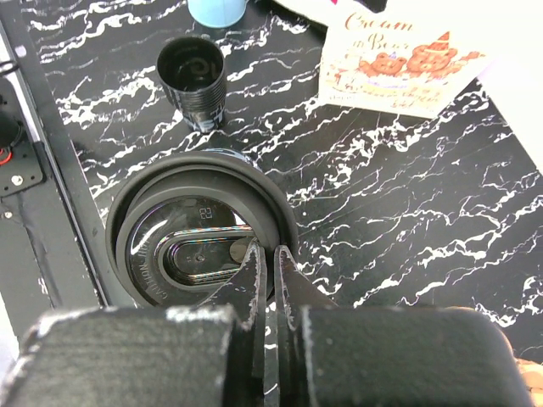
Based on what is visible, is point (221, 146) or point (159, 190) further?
point (221, 146)

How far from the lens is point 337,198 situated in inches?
21.36

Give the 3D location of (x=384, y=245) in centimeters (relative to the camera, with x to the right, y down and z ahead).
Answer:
(17.5, 6.1, 53.0)

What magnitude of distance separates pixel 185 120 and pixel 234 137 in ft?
0.272

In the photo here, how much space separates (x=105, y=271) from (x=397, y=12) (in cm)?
52.3

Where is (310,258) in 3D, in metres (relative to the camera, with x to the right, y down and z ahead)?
(0.055, 0.080, 0.518)

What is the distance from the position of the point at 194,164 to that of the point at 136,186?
0.089 ft

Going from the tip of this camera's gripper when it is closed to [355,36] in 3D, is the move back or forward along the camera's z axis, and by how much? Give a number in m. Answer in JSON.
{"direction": "forward", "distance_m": 0.276}

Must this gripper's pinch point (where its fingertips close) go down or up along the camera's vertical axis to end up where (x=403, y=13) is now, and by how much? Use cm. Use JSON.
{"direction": "up", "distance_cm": 24.3}

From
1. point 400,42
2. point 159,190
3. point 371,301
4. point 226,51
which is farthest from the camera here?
point 226,51

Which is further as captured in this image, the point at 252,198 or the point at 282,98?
the point at 282,98

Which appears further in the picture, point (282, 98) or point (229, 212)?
point (282, 98)

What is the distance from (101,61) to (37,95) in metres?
0.118

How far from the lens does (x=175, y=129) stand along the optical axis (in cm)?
55.2

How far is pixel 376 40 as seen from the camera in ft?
1.393

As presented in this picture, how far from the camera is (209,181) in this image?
0.137 meters

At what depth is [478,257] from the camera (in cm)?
53.5

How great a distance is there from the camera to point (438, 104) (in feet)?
1.779

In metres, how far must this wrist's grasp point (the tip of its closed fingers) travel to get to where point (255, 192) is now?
0.027

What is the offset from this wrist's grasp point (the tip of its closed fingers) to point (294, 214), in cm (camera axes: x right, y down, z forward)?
(3.4, -0.8, 38.3)

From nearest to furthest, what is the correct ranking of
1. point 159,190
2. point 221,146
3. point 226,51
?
point 159,190
point 221,146
point 226,51

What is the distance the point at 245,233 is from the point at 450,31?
16.01 inches

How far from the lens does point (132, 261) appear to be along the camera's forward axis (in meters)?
0.146

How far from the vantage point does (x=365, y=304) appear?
0.507 m

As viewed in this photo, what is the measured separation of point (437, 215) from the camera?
1.796ft

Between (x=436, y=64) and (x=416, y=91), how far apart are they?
0.066m

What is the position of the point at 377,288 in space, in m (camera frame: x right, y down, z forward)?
(0.160, 0.127, 0.514)
